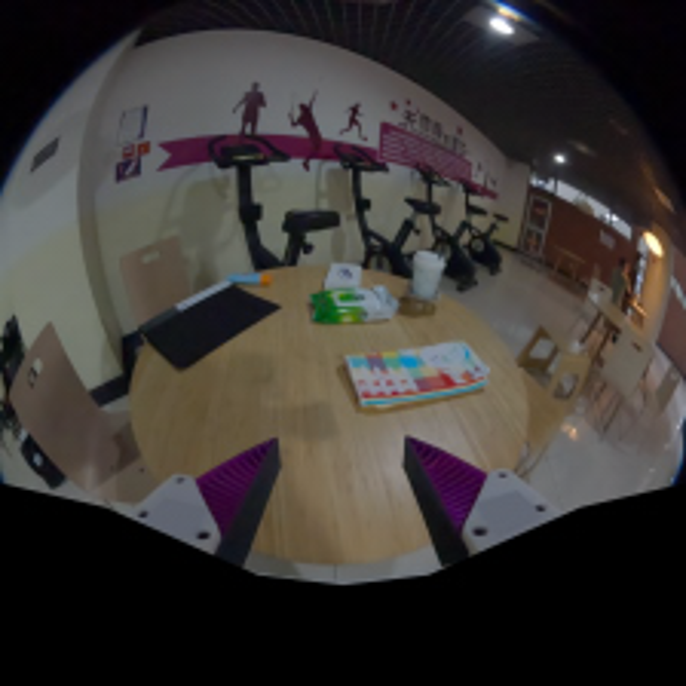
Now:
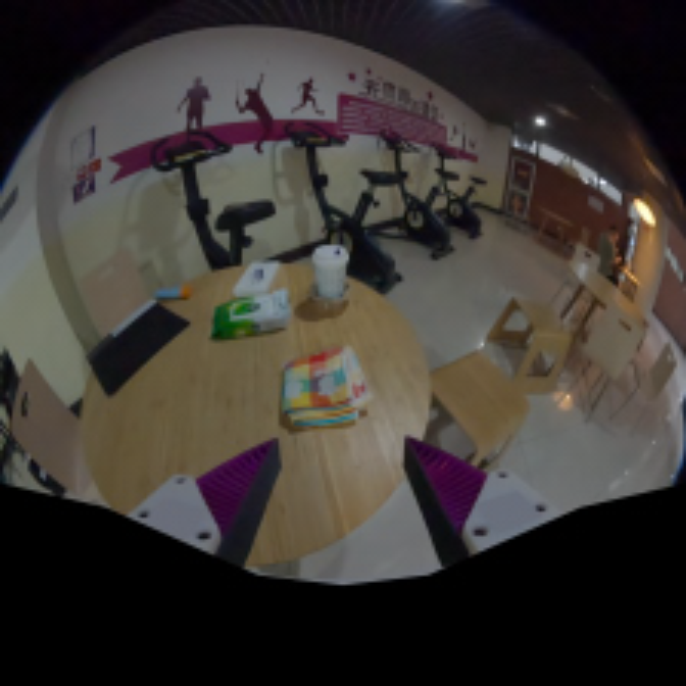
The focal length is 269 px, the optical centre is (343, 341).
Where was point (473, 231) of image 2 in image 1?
[493, 267]
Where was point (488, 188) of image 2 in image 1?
[508, 225]
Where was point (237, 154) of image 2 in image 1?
[288, 167]
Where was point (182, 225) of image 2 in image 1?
[225, 229]
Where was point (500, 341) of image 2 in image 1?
[526, 368]
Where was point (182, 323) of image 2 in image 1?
[270, 306]
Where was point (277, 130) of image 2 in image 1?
[325, 149]
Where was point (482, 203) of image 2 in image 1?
[500, 241]
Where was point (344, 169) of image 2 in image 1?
[380, 197]
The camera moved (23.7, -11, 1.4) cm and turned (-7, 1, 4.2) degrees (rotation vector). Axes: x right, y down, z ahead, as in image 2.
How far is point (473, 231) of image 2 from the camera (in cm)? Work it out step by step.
In image 1: (493, 267)
Lens distortion: too large to triangulate
Estimated depth ≈ 369.5 cm
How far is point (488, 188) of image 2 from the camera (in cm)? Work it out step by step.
In image 1: (508, 225)
Lens distortion: too large to triangulate
Estimated depth ≈ 531.5 cm
